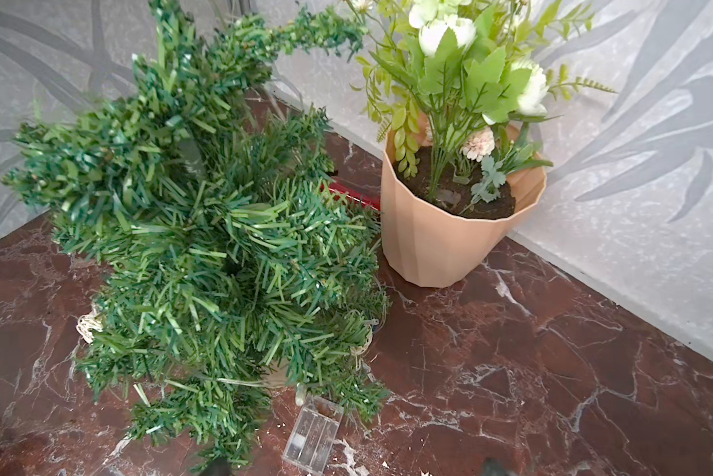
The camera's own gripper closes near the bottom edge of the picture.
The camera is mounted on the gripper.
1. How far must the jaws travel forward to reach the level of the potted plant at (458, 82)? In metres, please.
around 0.317 metres
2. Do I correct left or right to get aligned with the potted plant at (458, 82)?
right
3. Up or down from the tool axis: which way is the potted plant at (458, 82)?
up
